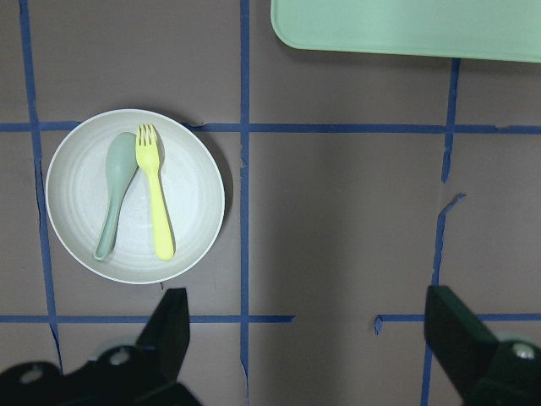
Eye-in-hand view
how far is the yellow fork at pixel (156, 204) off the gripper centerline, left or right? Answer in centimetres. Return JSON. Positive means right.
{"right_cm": -15.8}
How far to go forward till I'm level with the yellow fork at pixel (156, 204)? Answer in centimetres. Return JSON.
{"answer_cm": 29.5}
